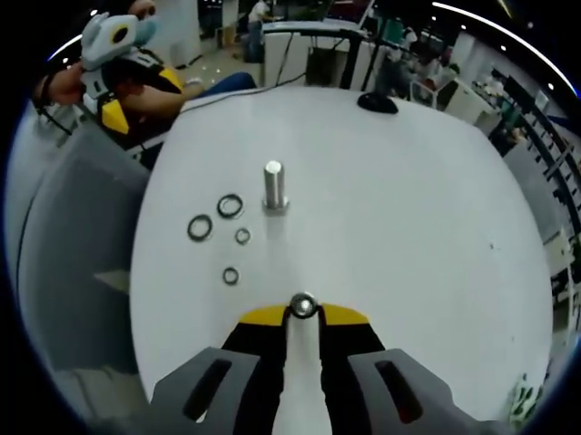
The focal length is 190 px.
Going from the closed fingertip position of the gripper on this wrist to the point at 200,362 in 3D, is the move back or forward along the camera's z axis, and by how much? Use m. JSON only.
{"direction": "back", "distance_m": 0.078}

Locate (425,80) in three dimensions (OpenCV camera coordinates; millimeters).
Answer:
(1146, -1269, 1068)

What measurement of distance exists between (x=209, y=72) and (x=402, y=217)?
3583 mm

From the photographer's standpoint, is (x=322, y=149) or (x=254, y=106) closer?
(x=322, y=149)

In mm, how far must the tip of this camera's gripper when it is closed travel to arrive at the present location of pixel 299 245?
91

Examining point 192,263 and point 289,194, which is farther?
point 289,194

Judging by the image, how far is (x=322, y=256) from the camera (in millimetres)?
204

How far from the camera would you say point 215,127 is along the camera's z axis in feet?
1.005

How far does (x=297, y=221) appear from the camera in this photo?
0.222m

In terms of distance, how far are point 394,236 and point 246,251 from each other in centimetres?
17.8

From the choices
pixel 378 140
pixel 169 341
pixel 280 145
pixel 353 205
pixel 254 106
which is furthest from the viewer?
pixel 254 106

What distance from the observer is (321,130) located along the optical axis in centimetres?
31.0

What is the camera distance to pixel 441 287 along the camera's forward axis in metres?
0.189

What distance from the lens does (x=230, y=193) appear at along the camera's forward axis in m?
0.236

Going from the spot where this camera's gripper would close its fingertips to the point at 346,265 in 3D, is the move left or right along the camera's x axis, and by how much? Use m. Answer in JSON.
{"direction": "right", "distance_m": 0.049}

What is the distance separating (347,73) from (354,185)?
59.5cm

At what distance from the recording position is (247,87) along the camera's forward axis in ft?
1.977

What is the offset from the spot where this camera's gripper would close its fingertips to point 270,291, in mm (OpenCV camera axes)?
(-31, 8, 58)

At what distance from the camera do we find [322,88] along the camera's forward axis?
40.8cm

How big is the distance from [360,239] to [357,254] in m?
0.019

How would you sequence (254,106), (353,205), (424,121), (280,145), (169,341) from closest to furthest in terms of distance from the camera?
(169,341) < (353,205) < (280,145) < (254,106) < (424,121)

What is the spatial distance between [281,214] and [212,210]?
0.087 metres

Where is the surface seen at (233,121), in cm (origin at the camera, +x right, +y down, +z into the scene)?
(-11.9, -18.9, 31.4)

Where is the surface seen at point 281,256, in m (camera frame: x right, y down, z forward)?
(-0.016, 0.036, 0.202)

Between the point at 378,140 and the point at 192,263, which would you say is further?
the point at 378,140

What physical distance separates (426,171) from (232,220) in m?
0.330

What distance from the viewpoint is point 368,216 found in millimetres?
231
